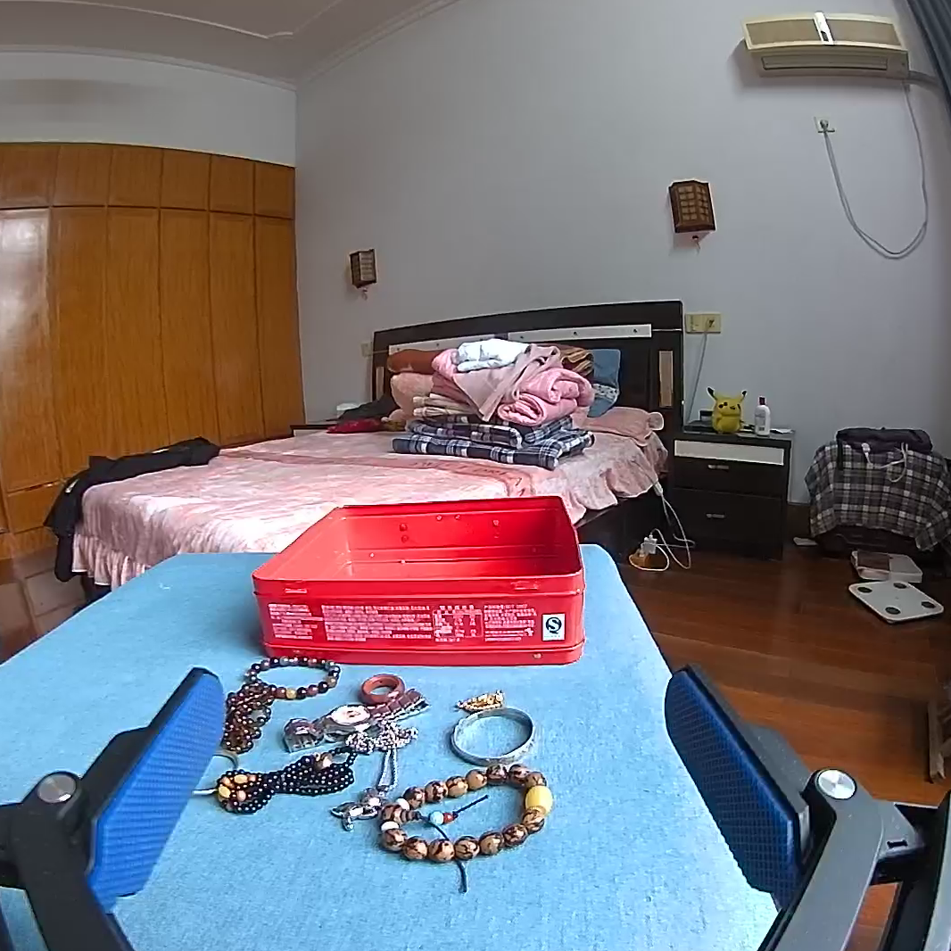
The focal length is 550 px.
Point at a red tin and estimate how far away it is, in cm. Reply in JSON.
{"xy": [421, 589], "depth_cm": 37.0}
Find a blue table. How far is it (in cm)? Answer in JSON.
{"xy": [355, 932], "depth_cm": 16.8}
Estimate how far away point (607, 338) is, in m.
2.455
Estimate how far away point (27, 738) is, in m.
0.275
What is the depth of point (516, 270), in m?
2.712
